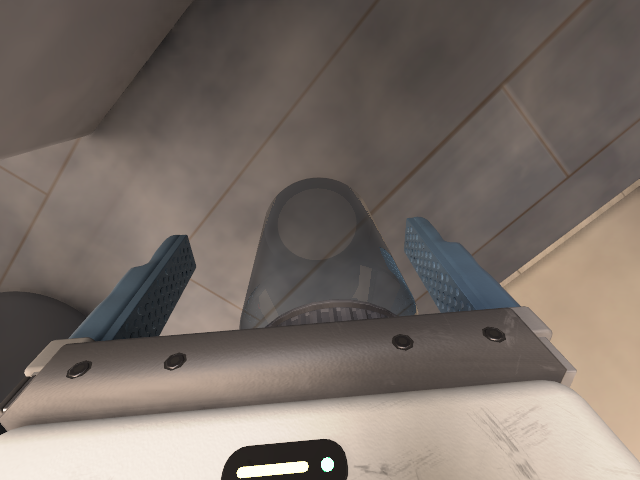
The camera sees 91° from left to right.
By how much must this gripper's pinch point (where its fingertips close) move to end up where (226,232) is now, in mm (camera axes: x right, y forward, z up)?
(-51, 44, 6)

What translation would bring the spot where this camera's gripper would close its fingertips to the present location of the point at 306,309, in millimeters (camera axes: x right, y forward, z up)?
(7, -70, -19)

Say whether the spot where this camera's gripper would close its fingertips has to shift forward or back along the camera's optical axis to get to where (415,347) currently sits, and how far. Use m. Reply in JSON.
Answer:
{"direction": "back", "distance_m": 0.095}

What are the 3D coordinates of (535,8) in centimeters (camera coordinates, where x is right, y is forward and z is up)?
(11.0, 15.9, 11.8)

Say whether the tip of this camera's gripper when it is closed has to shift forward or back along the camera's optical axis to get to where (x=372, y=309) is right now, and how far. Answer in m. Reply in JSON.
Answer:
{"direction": "back", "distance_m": 0.069}

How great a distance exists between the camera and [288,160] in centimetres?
18.8

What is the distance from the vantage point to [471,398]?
5.6cm

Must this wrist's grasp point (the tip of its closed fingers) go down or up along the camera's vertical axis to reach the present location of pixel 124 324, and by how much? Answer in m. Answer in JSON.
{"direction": "down", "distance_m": 0.026}

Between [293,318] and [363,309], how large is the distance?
2.1cm

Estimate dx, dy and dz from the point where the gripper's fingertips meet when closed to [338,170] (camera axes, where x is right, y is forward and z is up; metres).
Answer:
(0.022, 0.029, 0.044)

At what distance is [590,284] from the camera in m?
0.965

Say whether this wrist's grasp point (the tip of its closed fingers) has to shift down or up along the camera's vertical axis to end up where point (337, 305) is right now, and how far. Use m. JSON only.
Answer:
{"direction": "down", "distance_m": 0.018}

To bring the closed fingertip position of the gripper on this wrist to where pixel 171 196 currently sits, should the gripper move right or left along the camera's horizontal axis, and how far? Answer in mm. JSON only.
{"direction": "left", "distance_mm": 81}

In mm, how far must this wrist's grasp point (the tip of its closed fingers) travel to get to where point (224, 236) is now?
70

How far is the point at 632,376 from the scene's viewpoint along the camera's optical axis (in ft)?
2.535

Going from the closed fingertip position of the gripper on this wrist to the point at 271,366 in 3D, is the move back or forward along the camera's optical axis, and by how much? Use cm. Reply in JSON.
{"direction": "back", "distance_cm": 9.8}

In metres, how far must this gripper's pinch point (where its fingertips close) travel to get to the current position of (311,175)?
0.051

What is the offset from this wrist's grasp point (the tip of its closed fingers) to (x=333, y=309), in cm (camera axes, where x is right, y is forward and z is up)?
(1.5, -7.4, -1.9)
